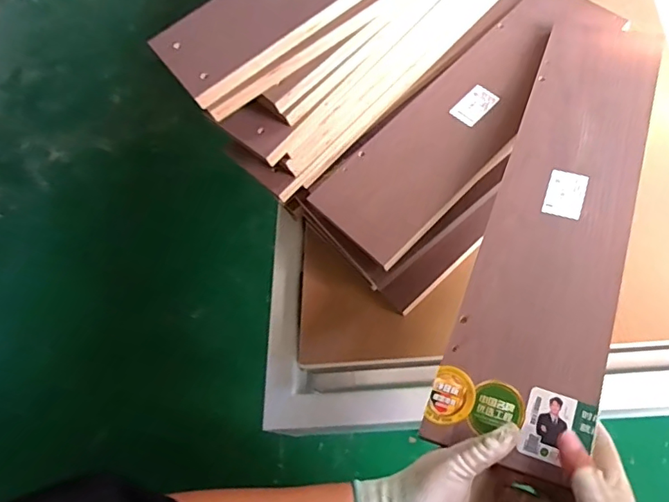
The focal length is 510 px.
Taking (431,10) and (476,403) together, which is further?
(431,10)

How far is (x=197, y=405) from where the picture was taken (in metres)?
1.732

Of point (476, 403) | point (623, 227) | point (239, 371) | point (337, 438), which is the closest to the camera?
point (476, 403)

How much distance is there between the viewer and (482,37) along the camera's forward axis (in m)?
0.743

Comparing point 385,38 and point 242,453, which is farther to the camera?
point 242,453

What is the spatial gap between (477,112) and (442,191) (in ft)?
0.437

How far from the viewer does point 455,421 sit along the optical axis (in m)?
0.450

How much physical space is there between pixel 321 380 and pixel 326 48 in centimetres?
46.9

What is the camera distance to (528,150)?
583 millimetres

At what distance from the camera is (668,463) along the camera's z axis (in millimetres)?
1226

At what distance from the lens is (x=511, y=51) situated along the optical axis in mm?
702

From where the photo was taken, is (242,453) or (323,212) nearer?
(323,212)

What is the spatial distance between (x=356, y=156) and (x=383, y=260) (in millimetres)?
160

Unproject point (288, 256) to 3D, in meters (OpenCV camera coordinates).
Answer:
(-0.064, 0.010, 0.817)

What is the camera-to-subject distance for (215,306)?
1837 millimetres

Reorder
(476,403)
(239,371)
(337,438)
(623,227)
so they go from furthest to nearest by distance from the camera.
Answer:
1. (239,371)
2. (337,438)
3. (623,227)
4. (476,403)

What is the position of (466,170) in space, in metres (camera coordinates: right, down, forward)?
(0.173, -0.104, 0.647)

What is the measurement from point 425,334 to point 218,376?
119.0 centimetres

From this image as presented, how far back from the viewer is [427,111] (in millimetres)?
699

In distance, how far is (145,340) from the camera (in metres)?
1.885

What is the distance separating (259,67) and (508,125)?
32.1 centimetres

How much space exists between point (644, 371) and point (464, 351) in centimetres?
34.6

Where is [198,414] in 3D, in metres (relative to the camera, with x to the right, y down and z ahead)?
(-0.413, 0.521, 1.716)
